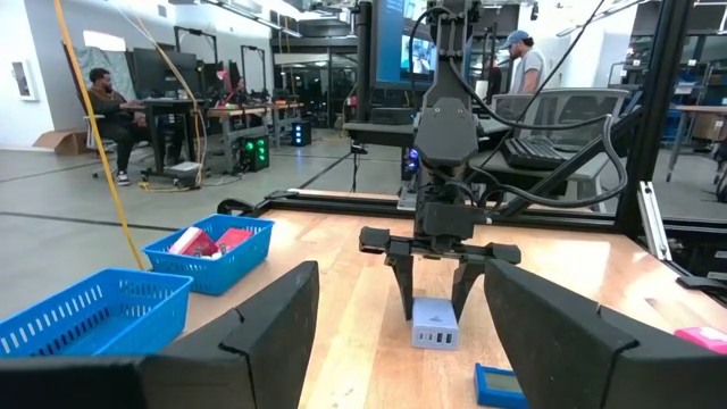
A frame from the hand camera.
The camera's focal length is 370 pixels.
<question>Pixel (164, 75) is further than pixel (702, 201) by how much?</question>
<answer>0.64 metres.</answer>
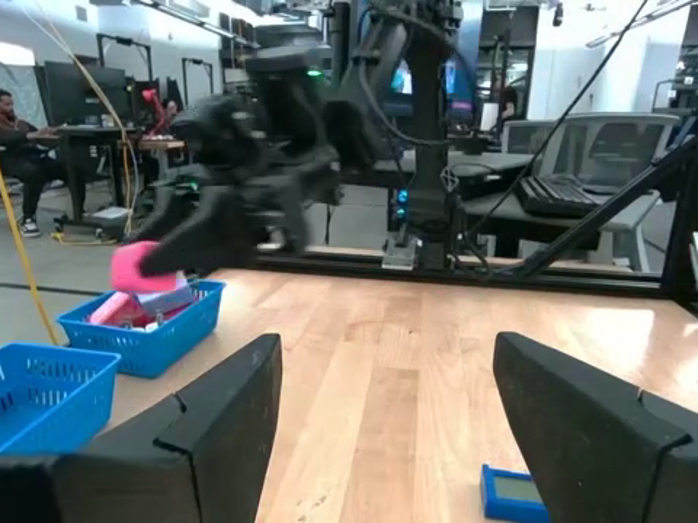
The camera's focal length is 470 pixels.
<question>Pixel (77, 179) is further than pixel (365, 465) by how much?</question>
<answer>3.21 metres.</answer>
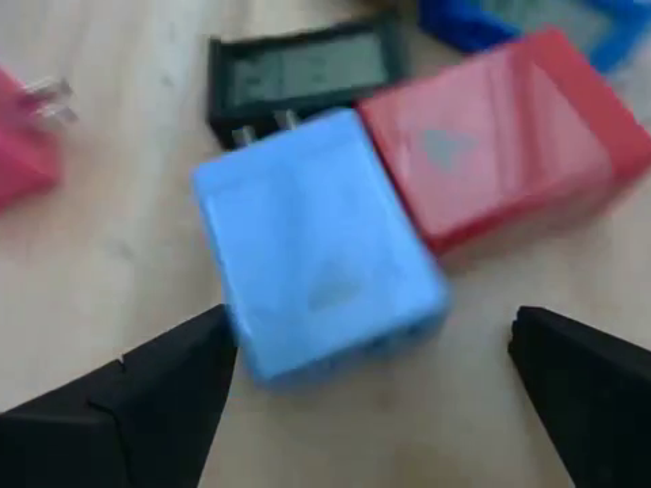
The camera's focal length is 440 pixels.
<question>Pixel (181, 137) is further than pixel (616, 118) by how much?</question>
<answer>0.04 metres.</answer>
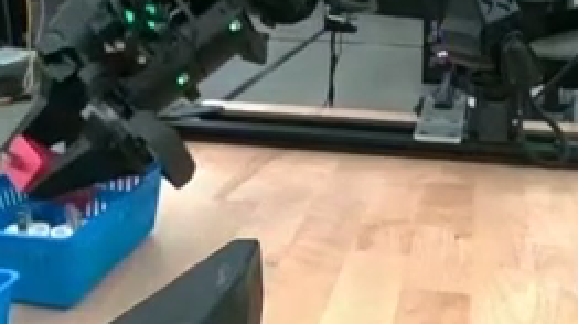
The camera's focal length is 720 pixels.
<question>Pixel (210, 113) is further than pixel (309, 318) by how much?</question>
<answer>0.40 metres.</answer>
